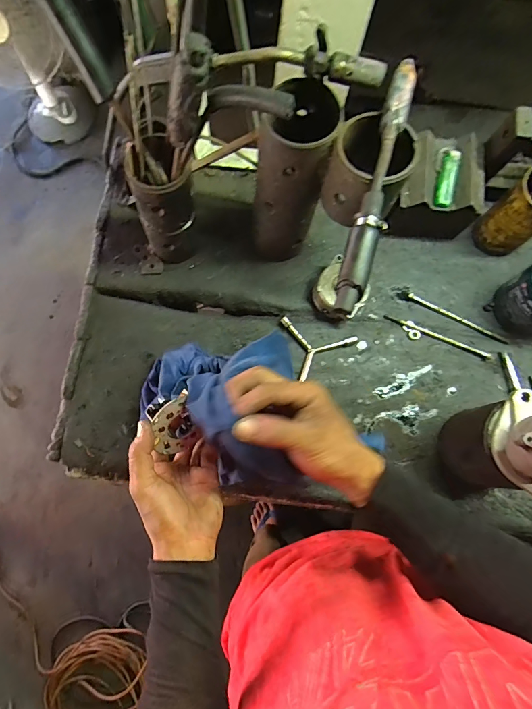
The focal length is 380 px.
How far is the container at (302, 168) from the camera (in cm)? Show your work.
Endpoints: (315, 78), (262, 259)
Physical size ≈ 25.4 cm
Apparent size = √((315 − 262)² + (259 − 78)²) = 189 px
Distance = focal length × physical size ÷ apparent size = 380 × 25.4 ÷ 189 = 51.1 cm
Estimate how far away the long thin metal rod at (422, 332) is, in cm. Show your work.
Endpoints: (383, 317), (491, 361)
Physical size ≈ 18.0 cm
Apparent size = √((491 − 383)² + (361 − 317)²) = 117 px
Distance = focal length × physical size ÷ apparent size = 380 × 18.0 ÷ 117 = 58.5 cm
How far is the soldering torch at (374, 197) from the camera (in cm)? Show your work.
Endpoints: (412, 58), (343, 318)
Physical size ≈ 26.6 cm
Apparent size = √((412 − 343)² + (318 − 58)²) = 269 px
Distance = focal length × physical size ÷ apparent size = 380 × 26.6 ÷ 269 = 37.6 cm
